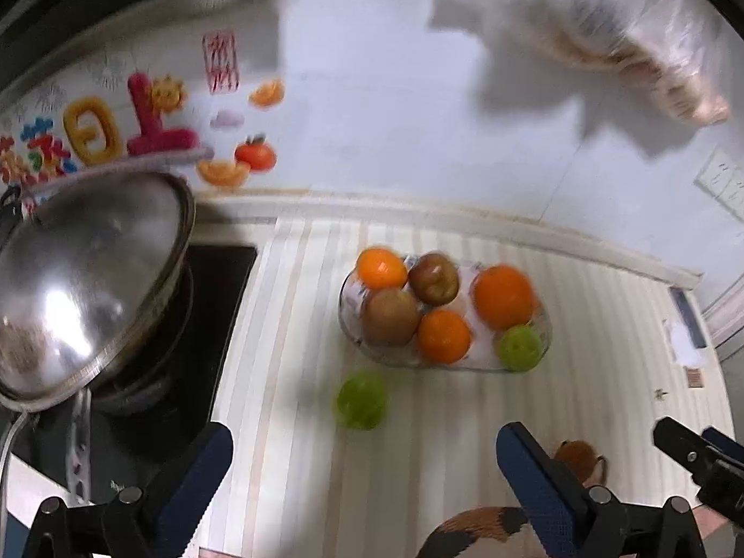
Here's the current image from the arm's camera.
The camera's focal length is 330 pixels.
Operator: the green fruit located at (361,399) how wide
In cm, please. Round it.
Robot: I'd say 5 cm.
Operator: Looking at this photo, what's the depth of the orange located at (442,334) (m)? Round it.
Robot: It's about 0.34 m away.
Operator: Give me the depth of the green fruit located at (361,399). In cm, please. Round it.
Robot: Roughly 32 cm from the viewpoint.
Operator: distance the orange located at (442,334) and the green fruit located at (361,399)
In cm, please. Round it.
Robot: I get 11 cm.
